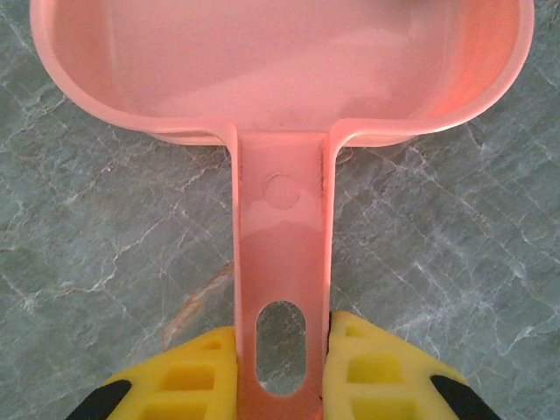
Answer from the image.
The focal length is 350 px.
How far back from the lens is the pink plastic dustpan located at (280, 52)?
4.8 in
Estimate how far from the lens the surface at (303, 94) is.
4.7 in
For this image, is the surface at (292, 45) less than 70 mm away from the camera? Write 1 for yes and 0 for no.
0
